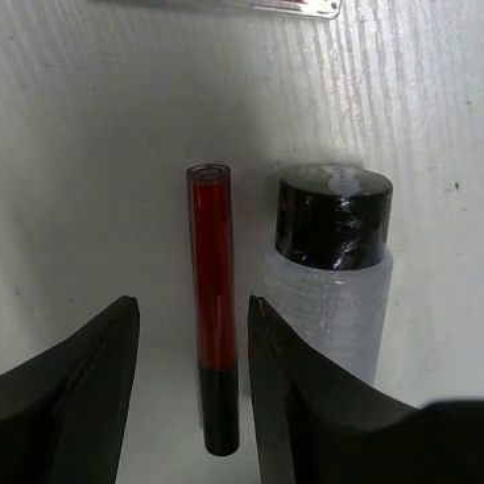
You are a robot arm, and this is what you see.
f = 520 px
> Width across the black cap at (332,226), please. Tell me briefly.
Maybe 2.8 cm.
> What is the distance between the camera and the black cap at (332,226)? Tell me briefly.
Roughly 12.8 cm.
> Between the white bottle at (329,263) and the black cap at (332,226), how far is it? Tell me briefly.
Just about 1.0 cm.
